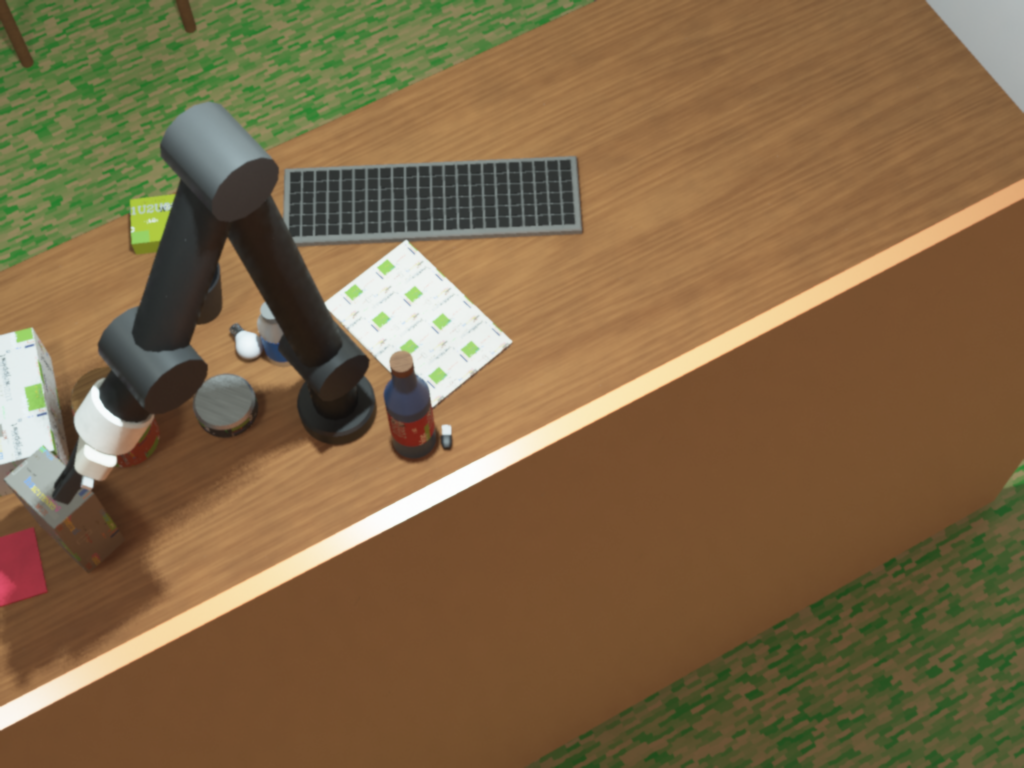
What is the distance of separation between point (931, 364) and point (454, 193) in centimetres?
72.2

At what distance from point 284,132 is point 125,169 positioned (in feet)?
1.18

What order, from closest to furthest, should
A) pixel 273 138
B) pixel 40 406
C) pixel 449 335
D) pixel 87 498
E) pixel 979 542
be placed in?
1. pixel 87 498
2. pixel 40 406
3. pixel 449 335
4. pixel 979 542
5. pixel 273 138

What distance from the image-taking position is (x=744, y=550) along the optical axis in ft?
7.72

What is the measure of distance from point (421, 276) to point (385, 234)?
0.285 ft

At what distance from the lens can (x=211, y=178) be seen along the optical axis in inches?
58.41

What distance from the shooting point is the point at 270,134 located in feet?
11.36

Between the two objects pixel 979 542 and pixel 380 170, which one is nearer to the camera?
pixel 380 170

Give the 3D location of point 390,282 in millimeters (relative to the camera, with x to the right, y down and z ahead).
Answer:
(-174, -145, 2207)

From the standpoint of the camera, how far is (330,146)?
232.5 centimetres

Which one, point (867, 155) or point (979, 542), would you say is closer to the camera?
point (867, 155)

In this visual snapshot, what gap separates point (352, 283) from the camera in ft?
7.24

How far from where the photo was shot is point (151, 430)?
81.42 inches

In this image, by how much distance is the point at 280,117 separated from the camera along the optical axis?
348.3 cm

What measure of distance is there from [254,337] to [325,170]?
0.30m

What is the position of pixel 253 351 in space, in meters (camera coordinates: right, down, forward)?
(-0.358, -0.045, 2.140)

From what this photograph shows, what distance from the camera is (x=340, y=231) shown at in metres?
2.24
